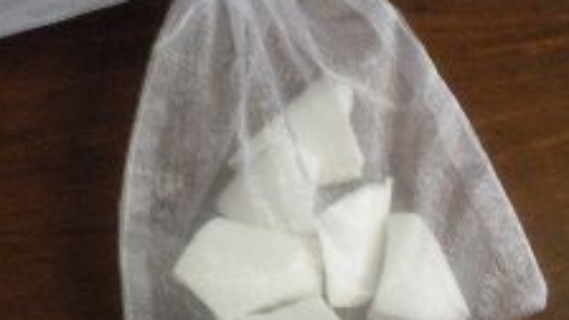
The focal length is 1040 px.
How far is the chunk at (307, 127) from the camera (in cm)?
27.4
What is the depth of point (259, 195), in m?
0.252
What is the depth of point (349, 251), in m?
0.252
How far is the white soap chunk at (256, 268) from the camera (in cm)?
25.6
